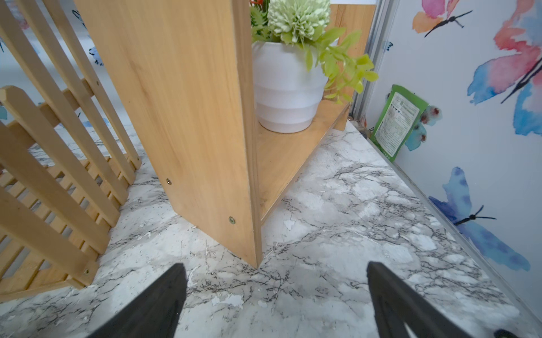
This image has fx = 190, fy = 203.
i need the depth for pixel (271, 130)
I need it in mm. Approx. 297 millimetres
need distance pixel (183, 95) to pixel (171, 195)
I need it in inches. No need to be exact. Approx. 6 inches
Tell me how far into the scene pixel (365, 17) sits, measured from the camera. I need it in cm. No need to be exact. Approx. 33 centimetres
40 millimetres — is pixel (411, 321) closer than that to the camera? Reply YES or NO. NO
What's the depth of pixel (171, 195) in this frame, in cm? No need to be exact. Approx. 25 centimetres
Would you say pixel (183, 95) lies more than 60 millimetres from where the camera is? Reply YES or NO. YES
